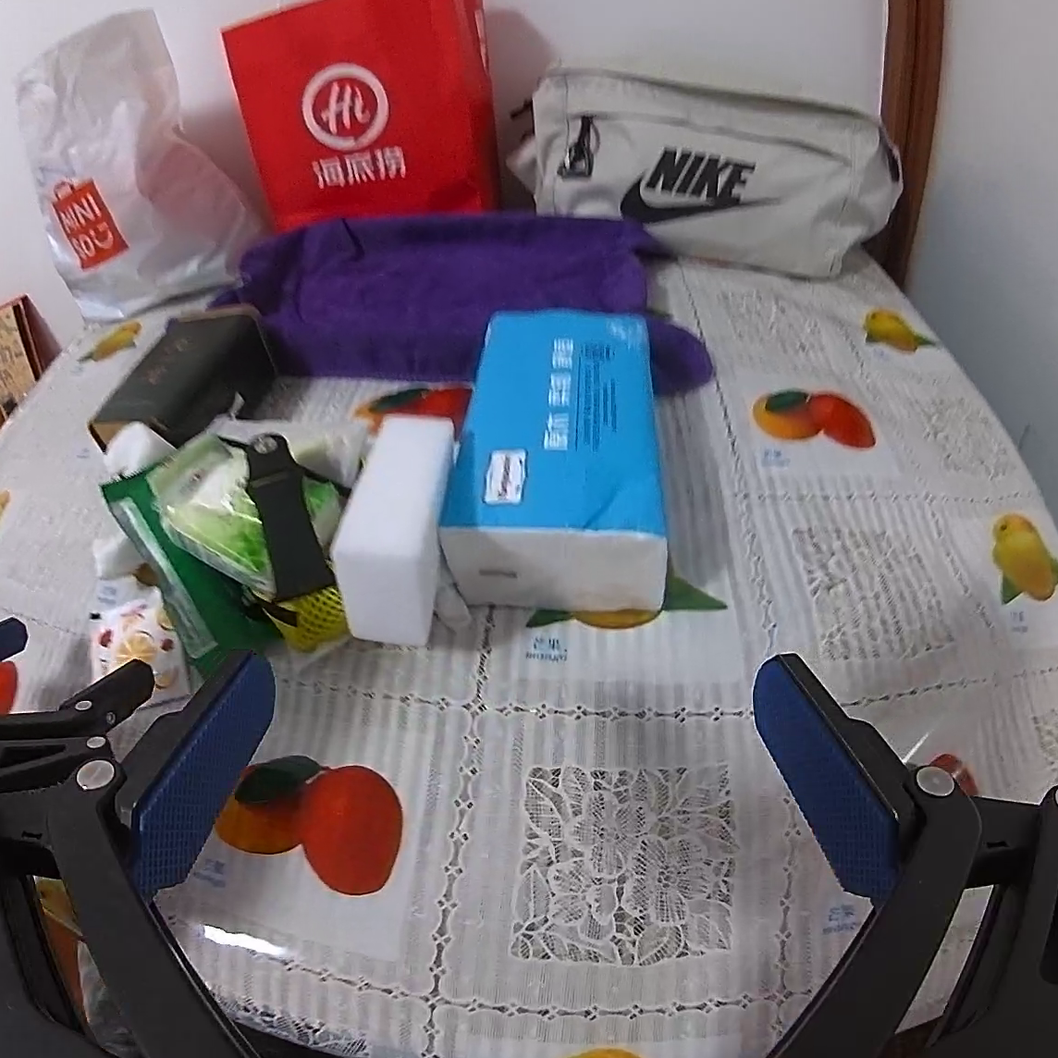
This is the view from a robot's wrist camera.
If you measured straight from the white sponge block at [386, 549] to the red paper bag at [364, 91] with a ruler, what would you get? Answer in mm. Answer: about 450 mm
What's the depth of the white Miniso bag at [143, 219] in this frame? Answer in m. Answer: about 0.42 m
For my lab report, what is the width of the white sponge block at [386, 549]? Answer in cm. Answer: about 3 cm
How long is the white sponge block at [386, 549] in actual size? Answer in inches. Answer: about 4 in
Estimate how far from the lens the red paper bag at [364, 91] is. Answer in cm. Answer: about 41 cm
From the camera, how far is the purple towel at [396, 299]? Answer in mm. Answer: about 444 mm
